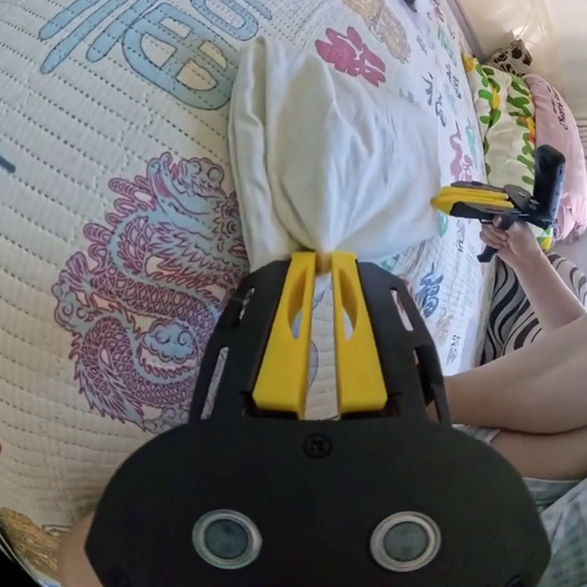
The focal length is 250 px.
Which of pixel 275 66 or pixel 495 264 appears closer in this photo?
pixel 275 66

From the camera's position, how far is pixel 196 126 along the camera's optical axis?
0.112 meters

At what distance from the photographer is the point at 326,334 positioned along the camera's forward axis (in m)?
0.193

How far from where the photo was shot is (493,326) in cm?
77.1

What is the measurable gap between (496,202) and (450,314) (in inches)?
8.85

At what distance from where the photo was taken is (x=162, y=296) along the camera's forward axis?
11.7 cm

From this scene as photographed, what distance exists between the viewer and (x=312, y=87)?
5.03 inches

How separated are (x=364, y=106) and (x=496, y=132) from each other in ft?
2.978

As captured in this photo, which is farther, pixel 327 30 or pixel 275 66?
pixel 327 30

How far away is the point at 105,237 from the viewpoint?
9.6 centimetres

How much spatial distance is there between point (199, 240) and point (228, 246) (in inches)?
0.69

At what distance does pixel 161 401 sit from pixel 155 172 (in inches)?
4.59

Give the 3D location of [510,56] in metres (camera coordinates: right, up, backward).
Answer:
(1.118, 1.191, -0.561)

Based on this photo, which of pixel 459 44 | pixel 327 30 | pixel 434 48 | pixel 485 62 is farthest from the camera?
pixel 485 62

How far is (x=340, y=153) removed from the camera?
138mm

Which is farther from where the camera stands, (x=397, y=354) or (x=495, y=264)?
(x=495, y=264)

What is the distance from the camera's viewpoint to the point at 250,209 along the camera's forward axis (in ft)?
0.423

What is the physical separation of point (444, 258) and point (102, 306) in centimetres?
42.0

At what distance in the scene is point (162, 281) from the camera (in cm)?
11.6

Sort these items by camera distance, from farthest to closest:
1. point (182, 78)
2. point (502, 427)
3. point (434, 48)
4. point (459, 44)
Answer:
point (459, 44)
point (434, 48)
point (502, 427)
point (182, 78)

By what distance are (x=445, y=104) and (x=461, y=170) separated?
0.471ft

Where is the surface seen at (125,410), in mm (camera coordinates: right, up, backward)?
(-87, -63, -110)

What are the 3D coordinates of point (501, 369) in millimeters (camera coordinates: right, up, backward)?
(239, -103, -228)
